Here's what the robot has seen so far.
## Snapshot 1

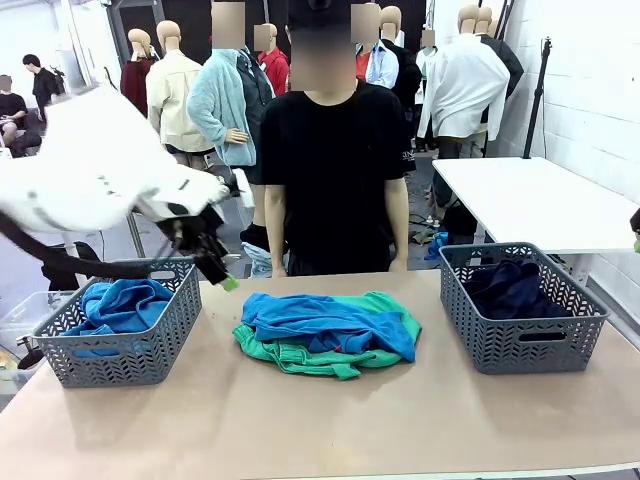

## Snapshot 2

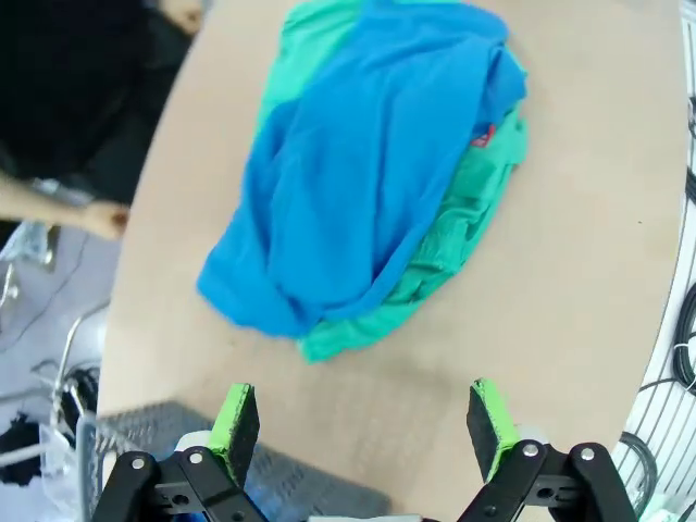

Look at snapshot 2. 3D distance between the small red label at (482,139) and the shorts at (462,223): 7.2 cm
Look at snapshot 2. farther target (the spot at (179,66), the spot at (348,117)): the spot at (179,66)
